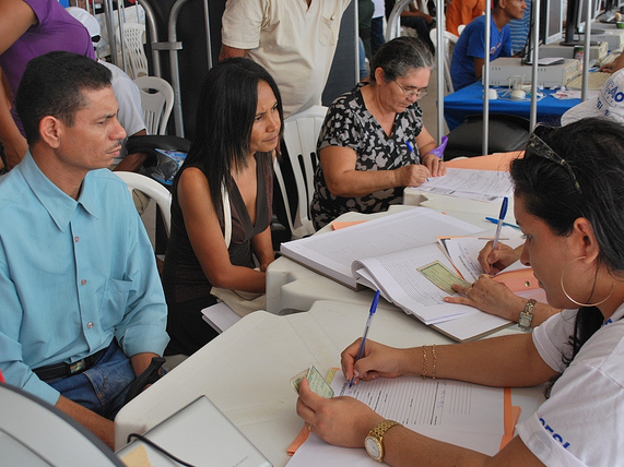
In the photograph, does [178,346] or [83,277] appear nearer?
[83,277]

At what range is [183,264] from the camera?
6.43 ft

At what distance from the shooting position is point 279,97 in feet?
6.54

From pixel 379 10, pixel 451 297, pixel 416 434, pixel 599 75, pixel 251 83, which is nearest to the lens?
pixel 416 434

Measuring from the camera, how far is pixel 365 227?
1788 mm

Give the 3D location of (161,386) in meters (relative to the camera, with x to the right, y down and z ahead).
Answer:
(-0.26, 0.27, 1.12)

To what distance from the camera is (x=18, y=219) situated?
1.35m

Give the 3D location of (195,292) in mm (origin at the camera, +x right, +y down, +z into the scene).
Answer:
(-358, 182, 1961)

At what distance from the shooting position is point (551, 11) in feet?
12.7

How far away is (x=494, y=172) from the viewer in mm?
2260

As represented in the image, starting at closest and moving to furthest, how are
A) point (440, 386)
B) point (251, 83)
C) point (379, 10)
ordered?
point (440, 386) < point (251, 83) < point (379, 10)

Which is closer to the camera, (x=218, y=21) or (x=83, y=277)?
(x=83, y=277)

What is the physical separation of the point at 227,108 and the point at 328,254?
557 mm

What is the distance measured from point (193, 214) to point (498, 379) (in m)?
1.00

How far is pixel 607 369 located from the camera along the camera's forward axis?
75cm

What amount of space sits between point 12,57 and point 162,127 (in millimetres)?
1458

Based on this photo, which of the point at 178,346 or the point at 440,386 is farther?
the point at 178,346

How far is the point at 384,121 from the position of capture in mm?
2570

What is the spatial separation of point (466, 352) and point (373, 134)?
4.93 feet

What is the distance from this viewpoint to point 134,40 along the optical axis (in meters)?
5.29

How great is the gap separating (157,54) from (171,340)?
2.52 meters

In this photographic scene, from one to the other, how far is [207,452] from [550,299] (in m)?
0.55

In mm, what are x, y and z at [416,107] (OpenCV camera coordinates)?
(452, -544, 2776)
